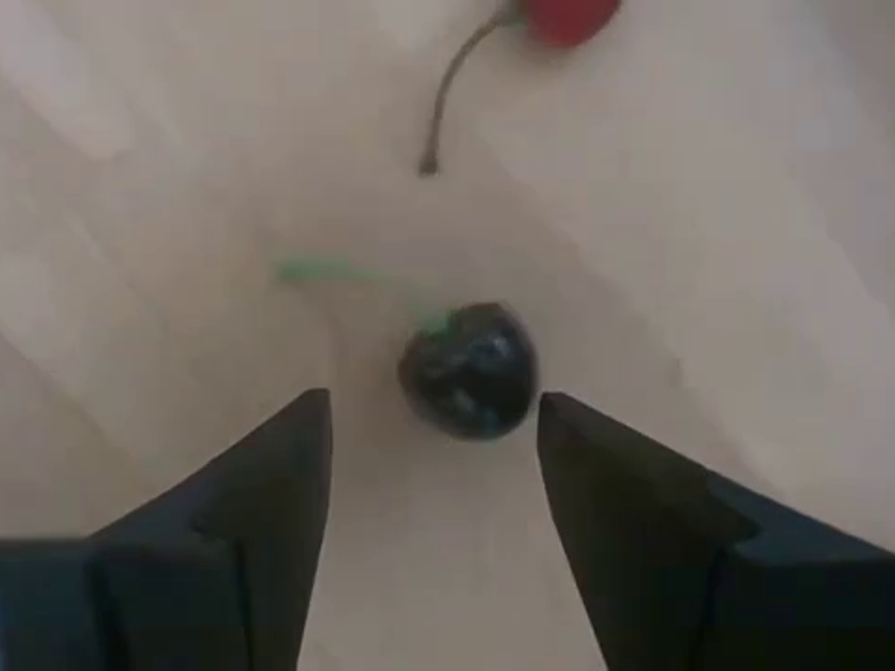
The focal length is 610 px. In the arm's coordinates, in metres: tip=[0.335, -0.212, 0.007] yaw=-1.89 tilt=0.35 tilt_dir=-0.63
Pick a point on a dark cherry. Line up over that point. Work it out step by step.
Dark cherry: at (468, 369)
Spot straight below the gripper: (424, 427)
Offset right in the image ≈ 0.008 m
Offset up in the image ≈ 0.012 m
Image right, in the arm's axes = (cos(yaw), sin(yaw)) = (cos(-1.89), sin(-1.89)) = (-0.314, -0.949)
Image up, in the arm's axes = (-sin(yaw), cos(yaw)) = (0.949, -0.314)
Move = offset right × image right + offset up × image up = 0.008 × (-0.314, -0.949) + 0.012 × (0.949, -0.314) = (0.009, -0.011) m
New position = tip + move = (0.335, -0.212) + (0.009, -0.011) = (0.344, -0.223) m
Distance to move = √(0.009² + (-0.011)²) = 0.014 m
Lined up to begin with (within 0.02 m)? 0.014 < 0.02, so yes
